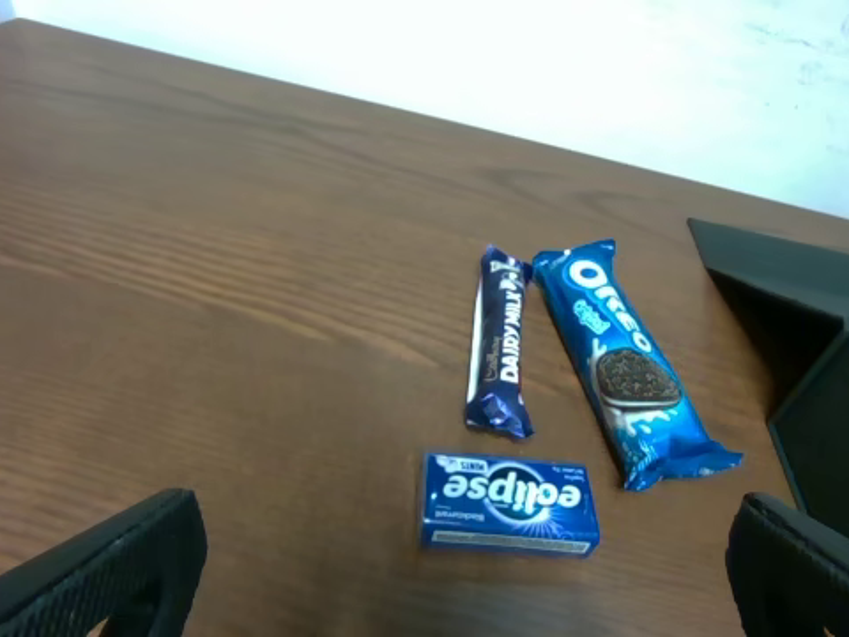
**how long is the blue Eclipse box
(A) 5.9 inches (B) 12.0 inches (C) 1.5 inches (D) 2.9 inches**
D

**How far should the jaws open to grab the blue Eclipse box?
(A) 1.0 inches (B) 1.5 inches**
B

